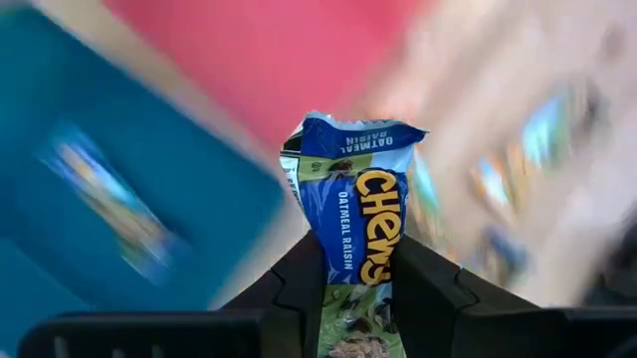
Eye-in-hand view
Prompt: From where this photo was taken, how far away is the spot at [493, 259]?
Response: About 0.249 m

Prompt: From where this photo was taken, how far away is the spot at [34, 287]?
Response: About 0.245 m

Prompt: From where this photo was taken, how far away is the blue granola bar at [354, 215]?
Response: About 0.086 m

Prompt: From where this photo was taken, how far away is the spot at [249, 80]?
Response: About 0.273 m

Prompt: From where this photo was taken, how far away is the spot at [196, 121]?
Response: About 0.269 m

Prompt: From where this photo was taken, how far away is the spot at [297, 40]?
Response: About 0.277 m

